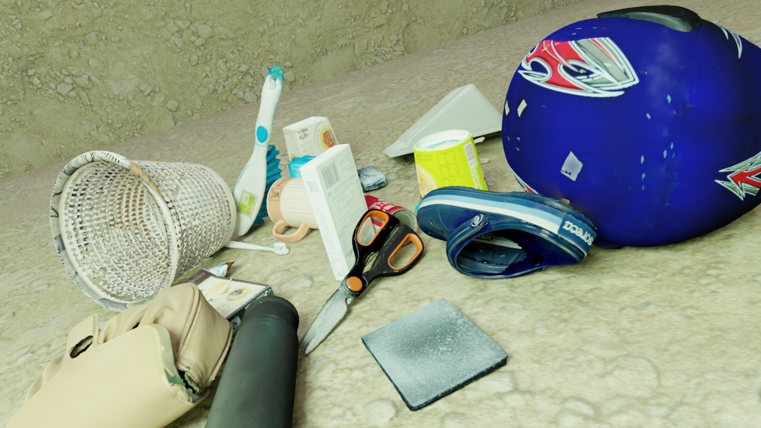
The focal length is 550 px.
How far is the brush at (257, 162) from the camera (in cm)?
86.5
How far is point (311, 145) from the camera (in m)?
1.047
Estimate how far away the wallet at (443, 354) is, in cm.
50.7
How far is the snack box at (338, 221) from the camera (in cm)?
69.5
